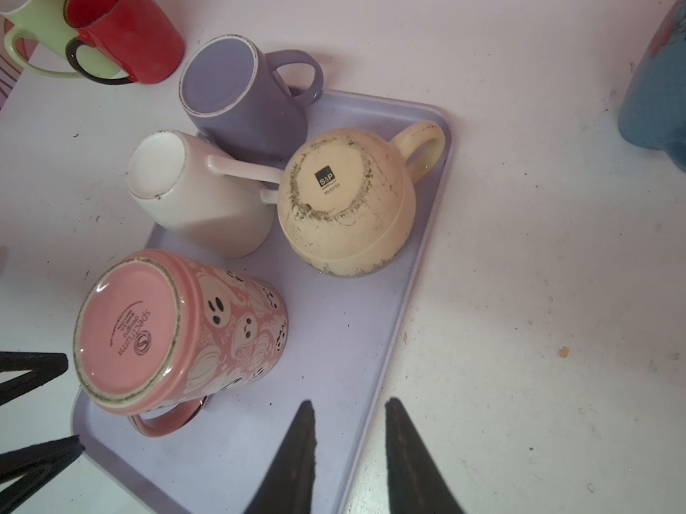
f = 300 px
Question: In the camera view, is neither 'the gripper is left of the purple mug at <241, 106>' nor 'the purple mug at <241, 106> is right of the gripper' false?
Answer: no

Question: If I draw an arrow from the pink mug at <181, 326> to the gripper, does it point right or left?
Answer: right

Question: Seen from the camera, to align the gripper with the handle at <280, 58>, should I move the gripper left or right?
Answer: left

